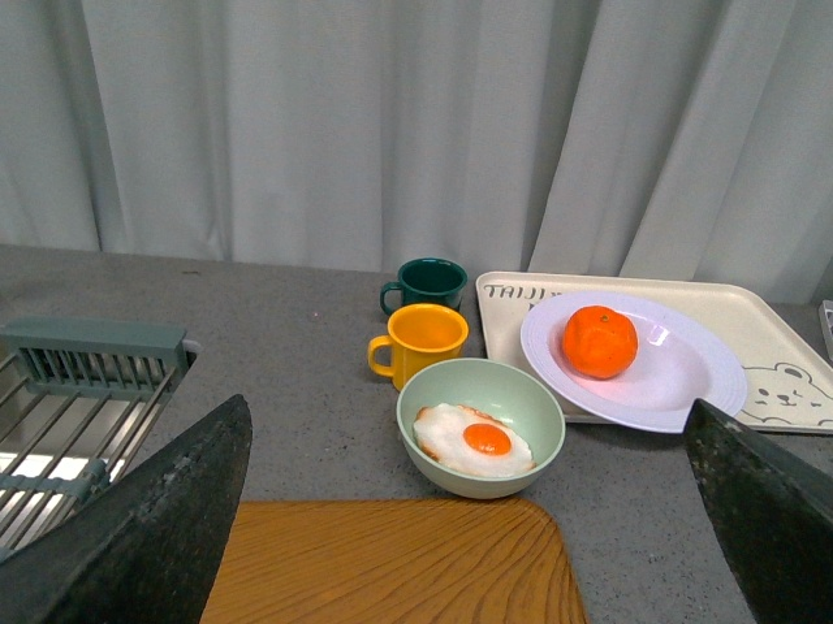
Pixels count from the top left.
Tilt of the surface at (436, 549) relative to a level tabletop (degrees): 0
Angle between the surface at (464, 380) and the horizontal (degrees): 64
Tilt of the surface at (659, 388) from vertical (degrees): 88
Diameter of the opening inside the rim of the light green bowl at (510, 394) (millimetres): 124
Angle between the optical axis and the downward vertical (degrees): 58
